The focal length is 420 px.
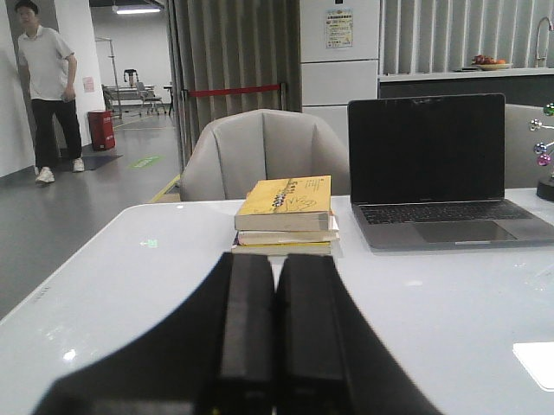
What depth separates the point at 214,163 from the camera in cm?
114.9

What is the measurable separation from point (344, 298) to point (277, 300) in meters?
0.016

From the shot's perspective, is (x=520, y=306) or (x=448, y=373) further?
(x=520, y=306)

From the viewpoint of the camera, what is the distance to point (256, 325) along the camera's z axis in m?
0.085

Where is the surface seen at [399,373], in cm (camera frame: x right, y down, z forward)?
(2.0, 3.1, 7.2)

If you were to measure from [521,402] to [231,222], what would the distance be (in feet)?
1.780

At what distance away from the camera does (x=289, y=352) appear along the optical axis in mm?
75

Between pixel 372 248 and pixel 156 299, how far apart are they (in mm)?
326

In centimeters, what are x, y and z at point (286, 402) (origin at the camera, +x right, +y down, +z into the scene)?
(0.1, 3.5, 6.9)

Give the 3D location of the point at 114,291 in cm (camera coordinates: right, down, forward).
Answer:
(-21.8, 13.8, 57.0)

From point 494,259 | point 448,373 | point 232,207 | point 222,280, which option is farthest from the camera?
point 232,207

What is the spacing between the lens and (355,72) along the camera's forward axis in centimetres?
319.4

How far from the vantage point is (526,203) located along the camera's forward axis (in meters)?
0.834

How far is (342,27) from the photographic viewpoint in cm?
312.3

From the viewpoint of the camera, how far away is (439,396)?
365mm

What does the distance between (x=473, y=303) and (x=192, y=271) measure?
371 mm

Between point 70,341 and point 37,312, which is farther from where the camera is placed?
point 37,312

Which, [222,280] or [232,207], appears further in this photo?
[232,207]

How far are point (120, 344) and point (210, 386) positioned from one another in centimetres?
44.0

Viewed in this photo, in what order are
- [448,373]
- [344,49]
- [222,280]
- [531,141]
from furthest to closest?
[344,49] → [531,141] → [448,373] → [222,280]

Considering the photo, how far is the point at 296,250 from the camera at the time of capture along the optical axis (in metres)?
0.643

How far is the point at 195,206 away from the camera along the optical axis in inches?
35.58

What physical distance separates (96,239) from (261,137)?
0.598m
